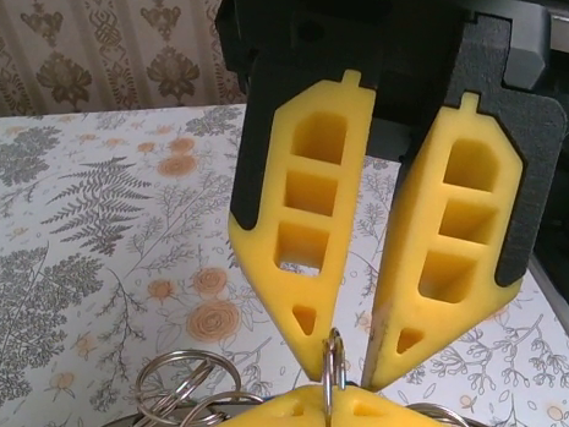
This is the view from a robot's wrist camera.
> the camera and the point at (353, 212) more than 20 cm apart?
no
